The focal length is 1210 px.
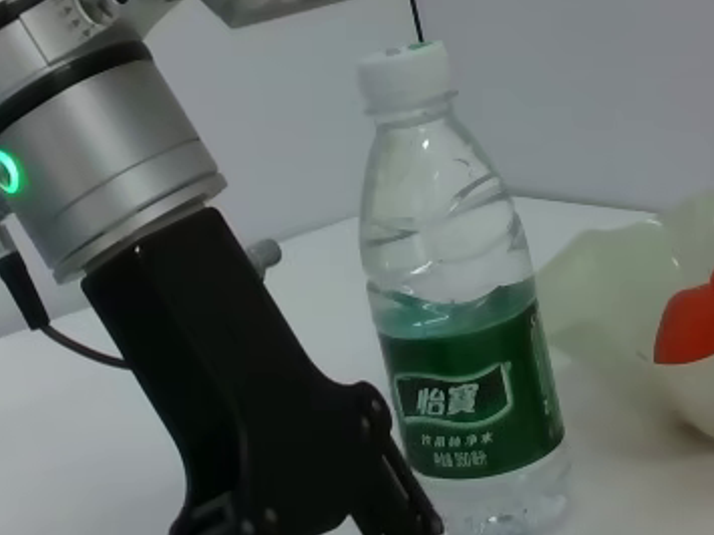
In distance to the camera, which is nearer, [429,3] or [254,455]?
[254,455]

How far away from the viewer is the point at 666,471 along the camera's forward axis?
1.544 feet

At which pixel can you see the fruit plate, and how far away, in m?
(616, 288), 0.565 m

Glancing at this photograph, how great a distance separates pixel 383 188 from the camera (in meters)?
0.422

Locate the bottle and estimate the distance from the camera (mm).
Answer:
(455, 348), 418 mm

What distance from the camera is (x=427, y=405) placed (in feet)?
1.406

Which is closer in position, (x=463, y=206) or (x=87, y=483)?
(x=463, y=206)

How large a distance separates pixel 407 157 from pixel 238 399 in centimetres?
13.3

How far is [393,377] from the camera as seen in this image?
0.441 m

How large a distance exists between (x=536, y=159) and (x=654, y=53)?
173mm

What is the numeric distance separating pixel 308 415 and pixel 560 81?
583 millimetres

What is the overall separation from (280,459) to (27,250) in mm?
621

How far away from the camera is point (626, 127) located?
81.8cm

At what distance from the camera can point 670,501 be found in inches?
17.62

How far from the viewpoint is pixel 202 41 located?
3.022 feet

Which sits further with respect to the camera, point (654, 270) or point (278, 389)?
point (654, 270)

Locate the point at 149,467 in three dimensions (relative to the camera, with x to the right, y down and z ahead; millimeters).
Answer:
(-100, 96, 589)

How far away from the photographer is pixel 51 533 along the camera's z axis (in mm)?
541

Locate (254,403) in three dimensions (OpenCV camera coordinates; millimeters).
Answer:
(-27, 35, 318)
